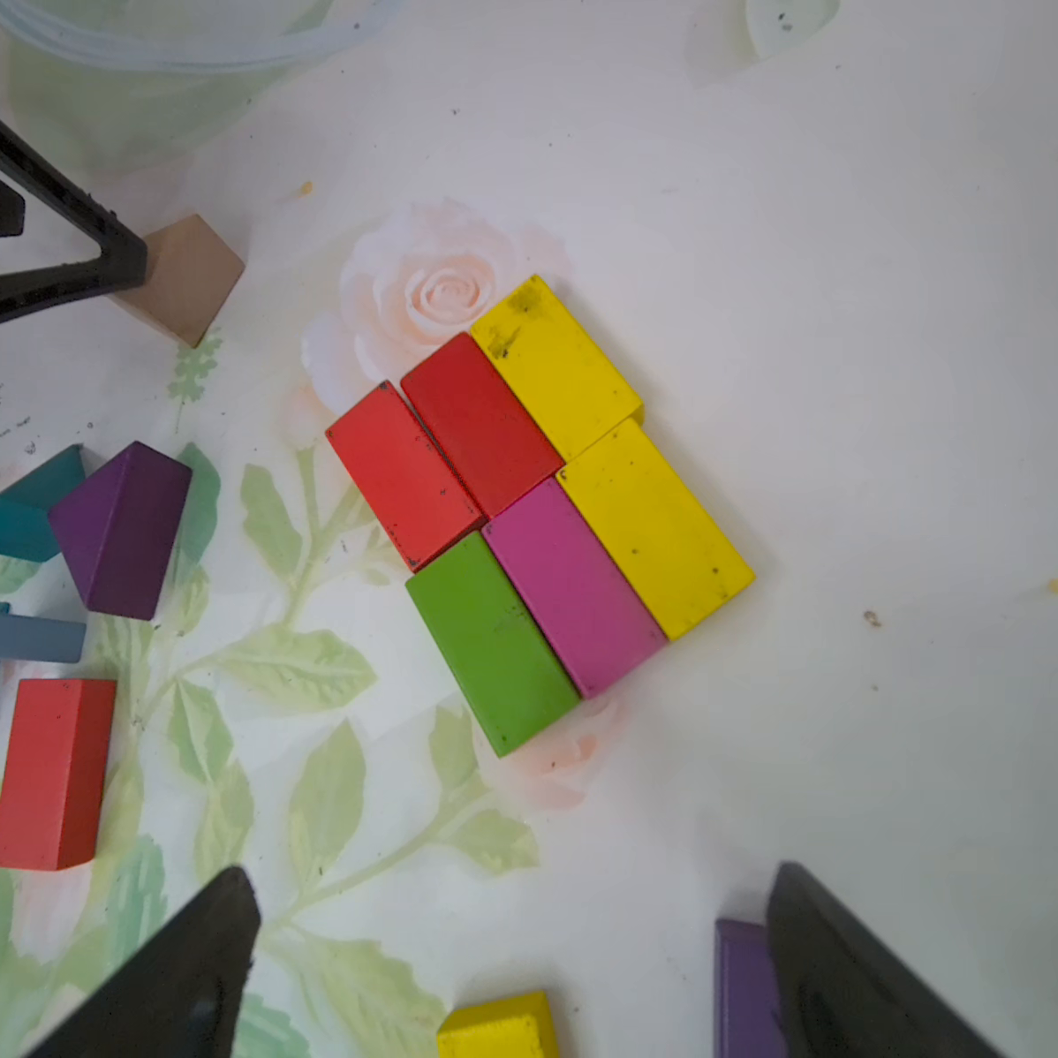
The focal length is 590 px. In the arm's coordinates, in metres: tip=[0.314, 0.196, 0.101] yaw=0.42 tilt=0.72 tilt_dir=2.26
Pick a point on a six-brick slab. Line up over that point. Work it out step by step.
Six-brick slab: pixel (540, 513)
Going straight down, the gripper lands at: (581, 800)
Error right in the picture ≈ -0.010 m
Error up in the picture ≈ 0.081 m
Picture right, in the arm's axes = (cos(yaw), sin(yaw)) = (cos(0.42), sin(0.42)) = (0.913, 0.408)
Picture up, in the arm's axes = (-sin(yaw), cos(yaw)) = (-0.408, 0.913)
Move = error right × picture right + error up × picture up = -0.010 × (0.913, 0.408) + 0.081 × (-0.408, 0.913) = (-0.042, 0.070) m
New position = tip + move = (0.314, 0.196) + (-0.042, 0.070) = (0.272, 0.266) m
Length of the move = √((-0.042)² + 0.070²) = 0.082 m
Lined up already (within 0.02 m)? 0.082 ≥ 0.02, so no
